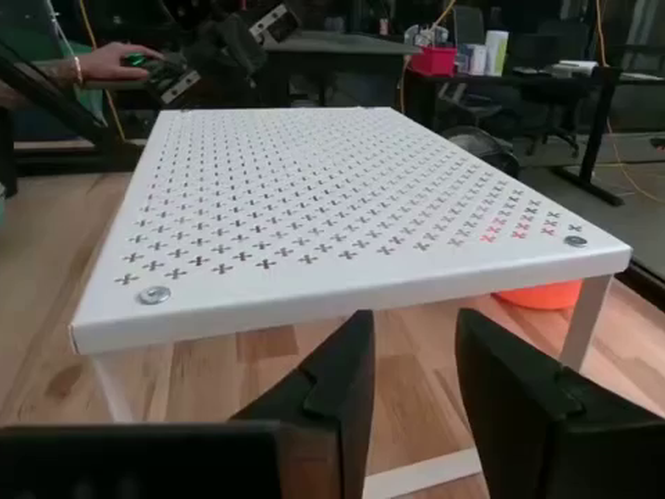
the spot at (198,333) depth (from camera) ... 6in
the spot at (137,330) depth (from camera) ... 6in
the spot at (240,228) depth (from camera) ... 8in
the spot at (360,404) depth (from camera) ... 3in
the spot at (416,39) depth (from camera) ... 108in
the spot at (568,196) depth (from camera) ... 118in
